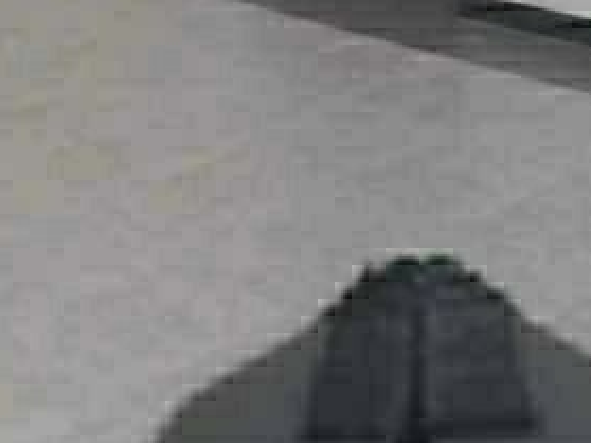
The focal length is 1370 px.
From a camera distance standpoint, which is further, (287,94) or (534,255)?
(287,94)

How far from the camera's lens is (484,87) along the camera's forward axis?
11.868 feet

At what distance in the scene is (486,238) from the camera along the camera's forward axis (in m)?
2.811

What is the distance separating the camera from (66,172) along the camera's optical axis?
3446mm

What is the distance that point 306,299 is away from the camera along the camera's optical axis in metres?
2.653

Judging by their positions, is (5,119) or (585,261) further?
(5,119)

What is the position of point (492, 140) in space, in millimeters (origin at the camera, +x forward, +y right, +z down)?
(3275, 469, -194)

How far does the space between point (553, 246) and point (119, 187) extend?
1111mm

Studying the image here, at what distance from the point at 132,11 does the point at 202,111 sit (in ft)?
3.625

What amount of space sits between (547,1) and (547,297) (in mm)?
1643

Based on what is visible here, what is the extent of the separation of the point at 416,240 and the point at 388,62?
1.304 m

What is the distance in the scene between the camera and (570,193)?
9.650ft

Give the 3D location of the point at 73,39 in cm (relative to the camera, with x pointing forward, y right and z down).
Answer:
(447.4, -69.9, -57.9)

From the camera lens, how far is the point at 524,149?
3205 mm

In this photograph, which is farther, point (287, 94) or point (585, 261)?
point (287, 94)

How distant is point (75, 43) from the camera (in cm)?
444.4

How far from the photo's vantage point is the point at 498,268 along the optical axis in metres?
2.588

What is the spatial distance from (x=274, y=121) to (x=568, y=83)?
0.777m

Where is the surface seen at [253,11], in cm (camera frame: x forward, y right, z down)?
(453.4, -13.7, -68.5)

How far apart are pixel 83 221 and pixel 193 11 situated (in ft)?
5.288

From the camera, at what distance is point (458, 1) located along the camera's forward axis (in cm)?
426.7
